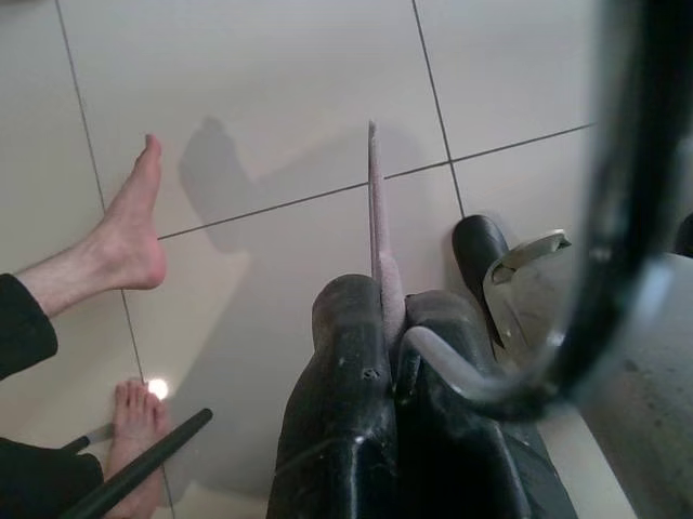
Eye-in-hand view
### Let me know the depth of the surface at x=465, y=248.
around 59.1 centimetres

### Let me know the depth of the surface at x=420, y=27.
around 61.0 centimetres

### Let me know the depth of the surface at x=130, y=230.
around 54.2 centimetres

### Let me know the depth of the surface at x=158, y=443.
around 54.9 centimetres

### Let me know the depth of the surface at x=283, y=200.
around 65.3 centimetres

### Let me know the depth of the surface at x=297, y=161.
around 65.1 centimetres

